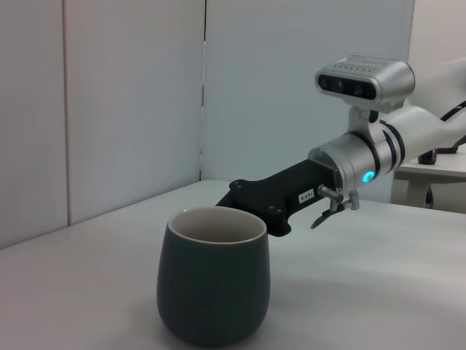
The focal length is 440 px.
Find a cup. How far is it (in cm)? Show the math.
Location: (214, 280)
Endpoints: (158, 276), (269, 276)
Size in the image = 269 - 158 = 111 px
Physical size ~ 8.9 cm
Depth = focal length * physical size / size in the image = 440 * 8.9 / 111 = 35.3 cm
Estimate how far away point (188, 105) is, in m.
0.889
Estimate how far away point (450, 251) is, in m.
0.583
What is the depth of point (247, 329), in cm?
34.3
